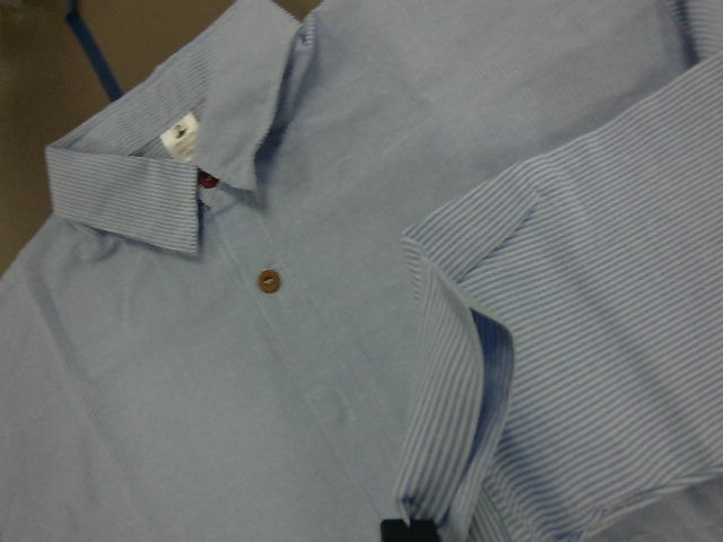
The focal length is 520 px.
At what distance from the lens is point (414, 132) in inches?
11.10

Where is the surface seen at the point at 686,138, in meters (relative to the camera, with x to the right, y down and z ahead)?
(0.150, -0.061, 0.242)

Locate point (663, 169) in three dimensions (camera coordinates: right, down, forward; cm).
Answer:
(14.0, -4.6, 24.3)

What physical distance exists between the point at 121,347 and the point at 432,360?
0.232 metres

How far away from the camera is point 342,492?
0.279 m

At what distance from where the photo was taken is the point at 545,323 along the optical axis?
0.236 meters

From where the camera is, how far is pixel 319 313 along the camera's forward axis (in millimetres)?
289

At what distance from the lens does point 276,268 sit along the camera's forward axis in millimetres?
297

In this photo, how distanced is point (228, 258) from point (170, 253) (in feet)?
0.132

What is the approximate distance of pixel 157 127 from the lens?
12.69 inches

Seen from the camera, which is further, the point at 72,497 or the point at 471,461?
the point at 72,497

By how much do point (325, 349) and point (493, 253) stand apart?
0.104 meters

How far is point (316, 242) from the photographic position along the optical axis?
292mm

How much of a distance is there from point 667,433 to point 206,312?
0.241m

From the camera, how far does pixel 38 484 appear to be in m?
0.333

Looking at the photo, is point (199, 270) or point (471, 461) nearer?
point (471, 461)

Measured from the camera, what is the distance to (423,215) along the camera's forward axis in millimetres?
276

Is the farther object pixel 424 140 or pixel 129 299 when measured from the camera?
pixel 129 299

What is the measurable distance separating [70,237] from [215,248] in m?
0.105

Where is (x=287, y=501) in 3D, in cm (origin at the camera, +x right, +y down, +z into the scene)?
(-4.2, 12.8, 28.8)

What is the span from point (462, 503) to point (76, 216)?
0.285 metres

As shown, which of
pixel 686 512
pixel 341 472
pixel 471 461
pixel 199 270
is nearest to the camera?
pixel 471 461

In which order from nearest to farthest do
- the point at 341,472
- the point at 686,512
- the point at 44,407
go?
1. the point at 686,512
2. the point at 341,472
3. the point at 44,407
